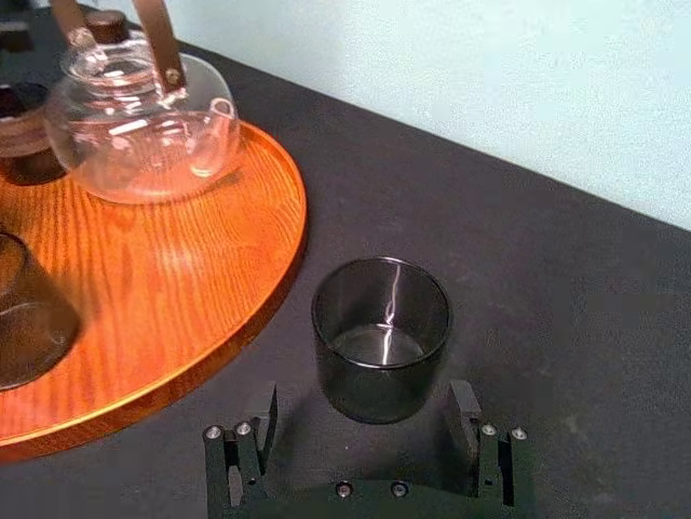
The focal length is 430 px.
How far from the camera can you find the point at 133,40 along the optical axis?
299 millimetres

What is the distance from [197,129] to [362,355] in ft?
0.65

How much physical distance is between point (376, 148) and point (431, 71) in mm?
85

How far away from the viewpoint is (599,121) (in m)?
0.32

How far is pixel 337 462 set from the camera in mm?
205

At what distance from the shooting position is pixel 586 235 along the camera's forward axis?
1.028 feet

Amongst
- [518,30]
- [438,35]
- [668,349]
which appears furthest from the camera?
[438,35]

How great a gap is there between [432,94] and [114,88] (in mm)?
267

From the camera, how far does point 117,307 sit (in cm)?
26.7

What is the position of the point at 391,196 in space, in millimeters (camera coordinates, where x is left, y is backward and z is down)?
(-35, -347, -57)

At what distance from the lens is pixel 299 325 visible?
10.23 inches

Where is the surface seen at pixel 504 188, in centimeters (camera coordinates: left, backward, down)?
(-13.0, -35.3, -6.4)

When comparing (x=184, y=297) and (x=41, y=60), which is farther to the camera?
(x=41, y=60)

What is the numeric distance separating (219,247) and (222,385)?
0.11 metres

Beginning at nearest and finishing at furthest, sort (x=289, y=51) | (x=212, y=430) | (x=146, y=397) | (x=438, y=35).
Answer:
(x=212, y=430) → (x=146, y=397) → (x=438, y=35) → (x=289, y=51)

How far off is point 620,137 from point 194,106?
316 millimetres

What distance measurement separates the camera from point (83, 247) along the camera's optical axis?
0.31 meters

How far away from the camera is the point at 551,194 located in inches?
13.68

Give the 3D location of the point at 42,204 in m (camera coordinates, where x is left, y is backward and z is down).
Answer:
(0.248, -0.341, -0.050)

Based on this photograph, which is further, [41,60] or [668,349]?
[41,60]

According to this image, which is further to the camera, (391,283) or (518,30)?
(518,30)

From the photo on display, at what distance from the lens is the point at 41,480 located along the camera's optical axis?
0.20 m

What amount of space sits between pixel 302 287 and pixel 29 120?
25.2 centimetres
